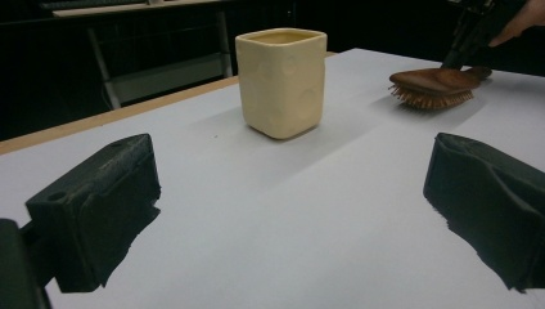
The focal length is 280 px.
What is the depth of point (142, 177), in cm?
8.2
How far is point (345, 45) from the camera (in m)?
1.236
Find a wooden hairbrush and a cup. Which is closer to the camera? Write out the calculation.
Wooden hairbrush: at (428, 88), depth ≈ 35.4 cm
Cup: at (280, 53), depth ≈ 27.1 cm
Depths: 27.1 < 35.4
Closer: cup
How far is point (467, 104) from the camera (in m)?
0.398
